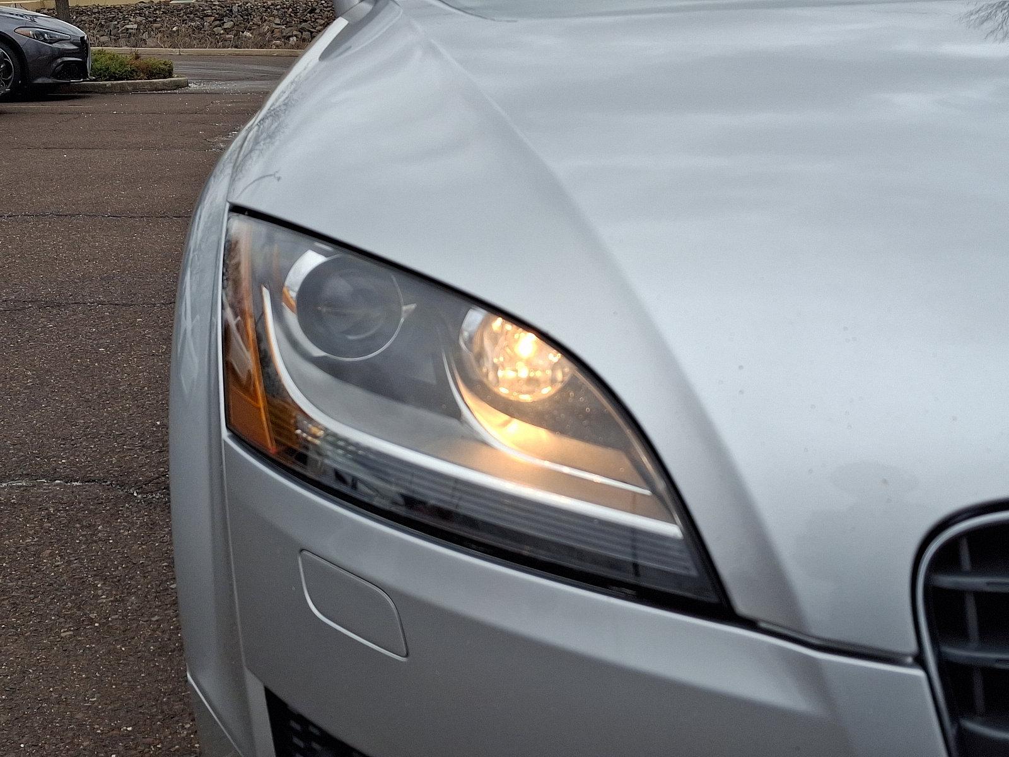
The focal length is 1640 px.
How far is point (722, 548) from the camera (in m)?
1.320
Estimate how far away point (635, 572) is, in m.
1.325
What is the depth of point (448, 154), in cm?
137.5
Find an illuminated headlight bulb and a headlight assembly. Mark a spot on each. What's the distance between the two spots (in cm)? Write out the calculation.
Illuminated headlight bulb: pixel (513, 358), depth ≈ 133.9 cm
Headlight assembly: pixel (444, 416), depth ≈ 134.0 cm
Difference in the image plane ≈ 7.3 cm
Depth difference = 134.0 - 133.9 = 0.1 cm
Total distance = sqrt(difference in the image plane^2 + depth difference^2) = sqrt(7.3^2 + 0.1^2) = 7.3 cm
